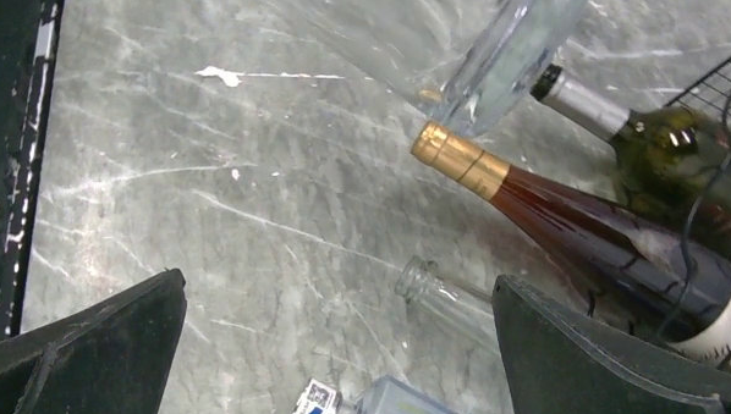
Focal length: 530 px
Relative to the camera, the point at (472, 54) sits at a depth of 22 centimeters.
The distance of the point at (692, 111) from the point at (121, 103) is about 42 centimeters.
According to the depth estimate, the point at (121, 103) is 39 centimeters from the camera.
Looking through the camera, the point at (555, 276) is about 40 centimeters away.
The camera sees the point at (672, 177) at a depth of 38 centimeters.
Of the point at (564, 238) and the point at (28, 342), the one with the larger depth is the point at (564, 238).
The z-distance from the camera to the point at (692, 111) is 39 centimeters.
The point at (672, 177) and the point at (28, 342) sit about 40 centimeters from each other.
